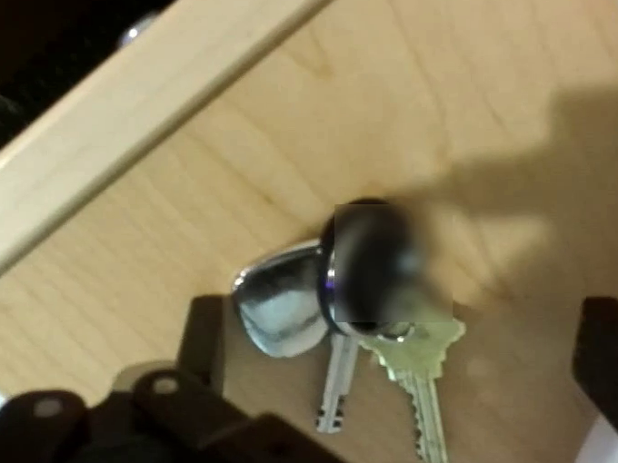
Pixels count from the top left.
Of the surface at (104, 434) and the key seen at (420, 394), the camera is closer to the surface at (104, 434).
The camera is separated from the surface at (602, 314) by 15.2 cm.
Seen from the camera, the surface at (409, 186) lies at a depth of 15.3 cm.
The distance between the lens and the surface at (326, 230) is 14.5 cm.
The actual distance between the key seen at (420, 394) and the surface at (352, 293) is close to 4.2 cm.
Between the surface at (232, 280) and the surface at (326, 230), the distance is 2.6 cm.
The depth at the surface at (217, 455) is 9.0 cm.
